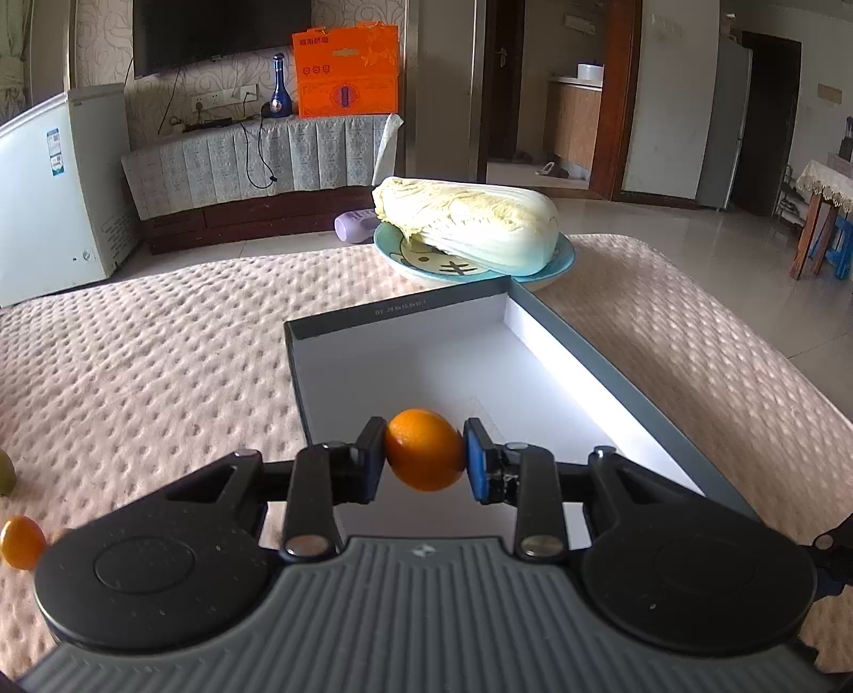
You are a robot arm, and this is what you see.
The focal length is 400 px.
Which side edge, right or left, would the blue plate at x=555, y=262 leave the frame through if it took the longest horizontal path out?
left

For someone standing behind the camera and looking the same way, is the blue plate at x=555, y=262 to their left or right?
right

